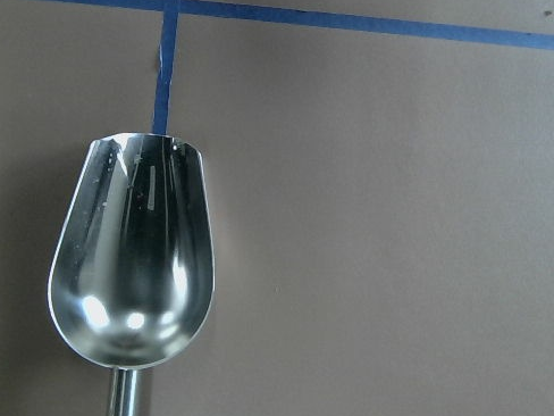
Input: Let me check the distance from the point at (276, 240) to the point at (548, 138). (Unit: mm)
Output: 204 millimeters
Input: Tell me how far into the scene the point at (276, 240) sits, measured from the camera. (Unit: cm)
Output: 36.2 centimeters
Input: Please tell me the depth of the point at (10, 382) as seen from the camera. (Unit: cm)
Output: 34.5 centimeters
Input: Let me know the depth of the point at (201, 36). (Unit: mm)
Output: 359 millimeters
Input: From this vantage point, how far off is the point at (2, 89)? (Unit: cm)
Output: 34.7 centimeters
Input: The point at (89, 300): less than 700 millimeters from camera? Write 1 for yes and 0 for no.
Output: 1
